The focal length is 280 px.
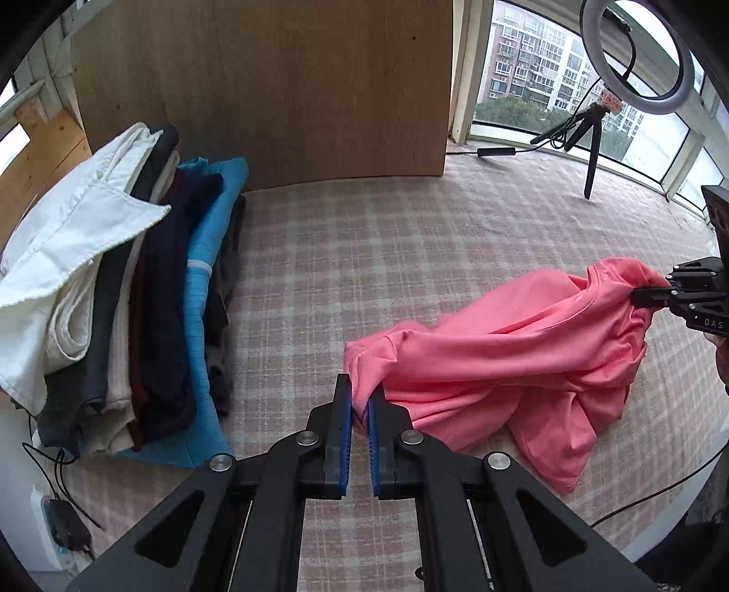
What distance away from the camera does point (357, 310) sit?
0.273 metres

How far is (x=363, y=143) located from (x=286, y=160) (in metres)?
0.107

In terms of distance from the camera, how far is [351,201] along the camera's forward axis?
346 mm

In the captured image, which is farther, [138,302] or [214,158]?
[214,158]

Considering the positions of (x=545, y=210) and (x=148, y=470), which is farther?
(x=545, y=210)

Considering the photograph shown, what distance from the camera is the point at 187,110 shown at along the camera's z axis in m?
0.250

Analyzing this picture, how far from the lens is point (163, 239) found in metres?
0.186

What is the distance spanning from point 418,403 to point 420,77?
1.168ft

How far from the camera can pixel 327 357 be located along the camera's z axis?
0.251 m

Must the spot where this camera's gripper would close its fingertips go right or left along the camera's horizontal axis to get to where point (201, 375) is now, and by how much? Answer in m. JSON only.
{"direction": "left", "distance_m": 0.114}

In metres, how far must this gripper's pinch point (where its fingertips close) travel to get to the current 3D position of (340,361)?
0.120

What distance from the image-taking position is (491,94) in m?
0.376

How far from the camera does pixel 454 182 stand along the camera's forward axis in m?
0.366

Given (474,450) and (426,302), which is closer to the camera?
(474,450)

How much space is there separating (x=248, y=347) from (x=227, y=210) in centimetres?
14.2

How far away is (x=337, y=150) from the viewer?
334 mm

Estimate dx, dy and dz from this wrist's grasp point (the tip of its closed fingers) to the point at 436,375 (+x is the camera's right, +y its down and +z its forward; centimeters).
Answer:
(3.8, -0.1, 0.1)

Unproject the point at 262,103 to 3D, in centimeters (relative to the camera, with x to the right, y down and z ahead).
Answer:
(-12.3, -25.7, 26.8)

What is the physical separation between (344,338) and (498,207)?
0.927 ft

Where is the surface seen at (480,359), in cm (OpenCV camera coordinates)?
(6.0, 2.6, 13.0)

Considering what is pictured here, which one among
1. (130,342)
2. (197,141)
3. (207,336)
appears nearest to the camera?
(130,342)

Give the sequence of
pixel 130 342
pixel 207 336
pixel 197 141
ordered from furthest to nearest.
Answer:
pixel 197 141
pixel 207 336
pixel 130 342

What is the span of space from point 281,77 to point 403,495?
39.2cm

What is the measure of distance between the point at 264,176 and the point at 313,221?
0.383 feet

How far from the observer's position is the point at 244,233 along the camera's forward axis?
1.071ft

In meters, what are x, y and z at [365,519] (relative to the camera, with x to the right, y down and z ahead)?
(0.005, 0.176, 0.184)

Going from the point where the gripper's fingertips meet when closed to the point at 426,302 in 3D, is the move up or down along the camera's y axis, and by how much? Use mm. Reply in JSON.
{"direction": "up", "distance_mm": 40}
